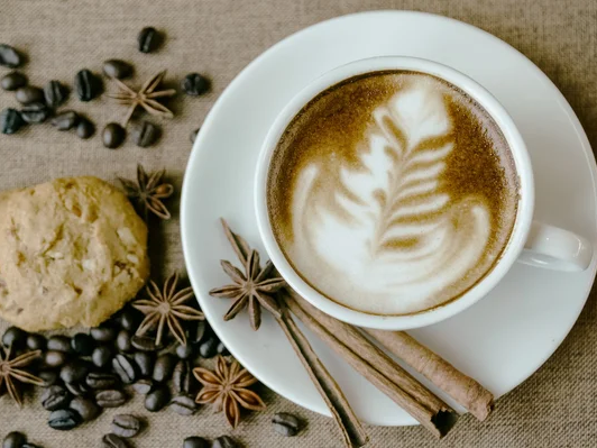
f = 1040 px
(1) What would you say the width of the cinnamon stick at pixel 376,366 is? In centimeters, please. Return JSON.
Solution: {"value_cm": 1.1}
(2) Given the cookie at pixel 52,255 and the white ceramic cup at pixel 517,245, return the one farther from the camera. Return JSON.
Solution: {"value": "cookie"}
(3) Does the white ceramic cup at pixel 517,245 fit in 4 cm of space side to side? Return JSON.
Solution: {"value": false}
